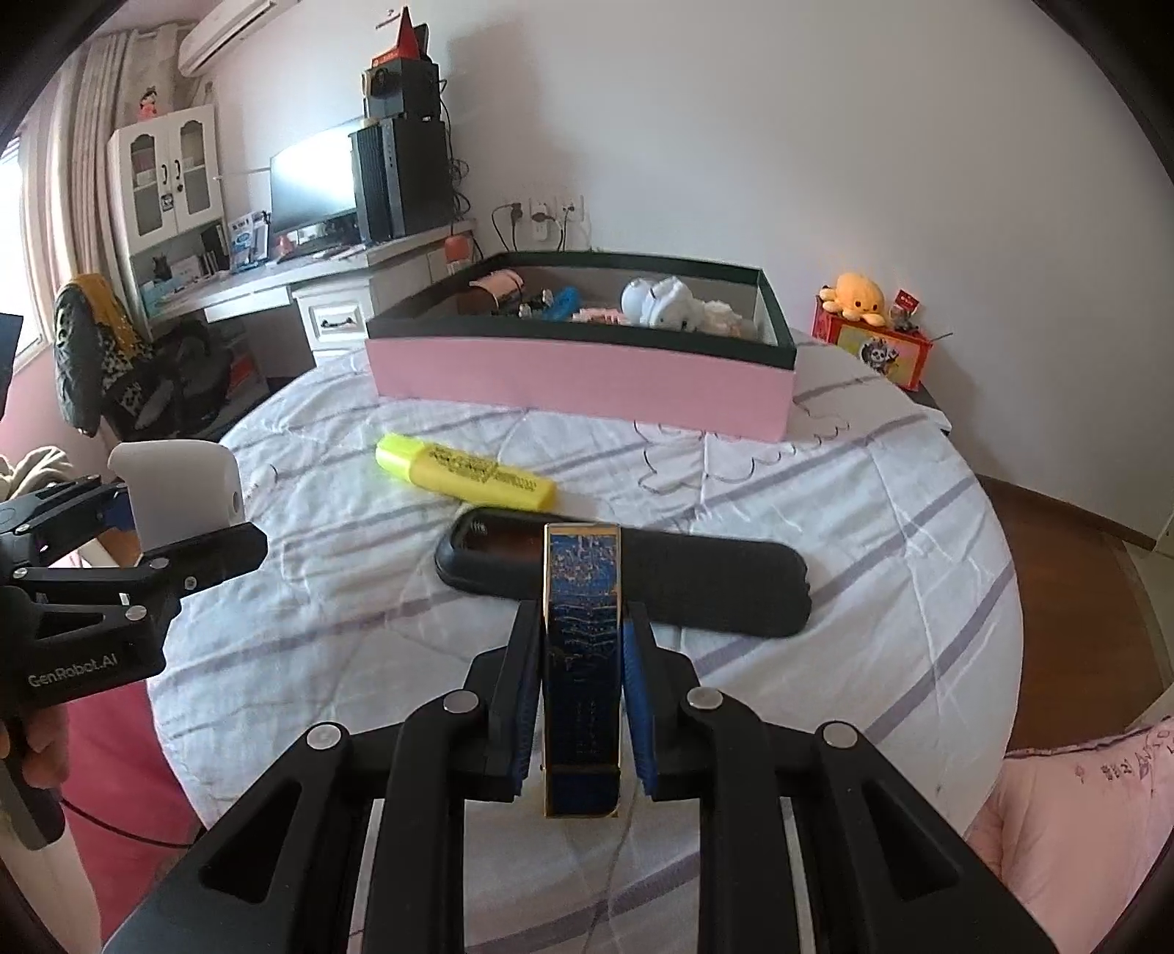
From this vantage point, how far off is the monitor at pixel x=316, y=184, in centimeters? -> Around 107 cm
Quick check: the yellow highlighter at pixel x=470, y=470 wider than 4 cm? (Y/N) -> N
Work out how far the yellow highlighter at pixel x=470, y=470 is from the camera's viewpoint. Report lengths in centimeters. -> Around 21 cm
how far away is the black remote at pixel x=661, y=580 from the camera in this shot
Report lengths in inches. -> Around 6 in
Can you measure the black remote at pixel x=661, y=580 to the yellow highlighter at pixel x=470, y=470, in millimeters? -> Around 103 mm
